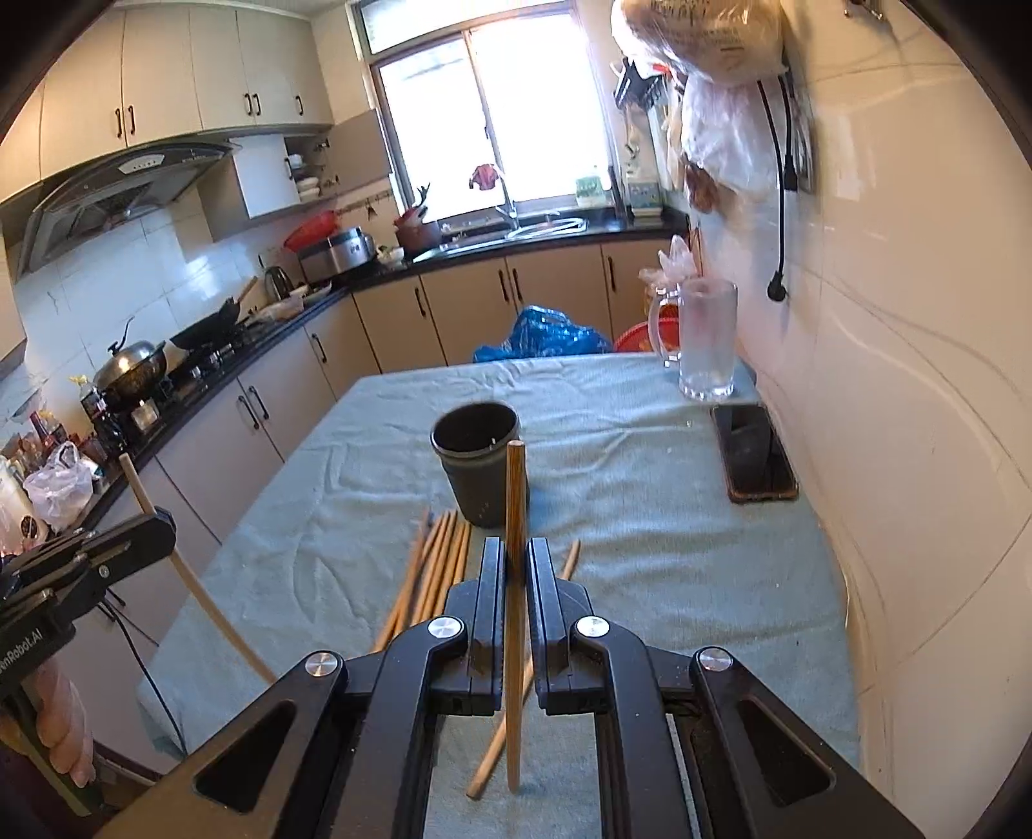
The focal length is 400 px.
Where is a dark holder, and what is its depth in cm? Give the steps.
Location: (471, 438)
Edge pixels: (461, 512), (481, 402)
Apparent span = √((481 − 461)² + (512 − 402)²) = 112 px
True span ≈ 11.0 cm
Distance = focal length × true span ÷ apparent span = 400 × 11.0 ÷ 112 = 39.3 cm
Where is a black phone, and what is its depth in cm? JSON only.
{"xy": [758, 470], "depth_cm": 35.8}
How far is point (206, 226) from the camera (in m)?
1.22
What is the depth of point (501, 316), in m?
1.55
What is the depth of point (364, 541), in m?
0.41
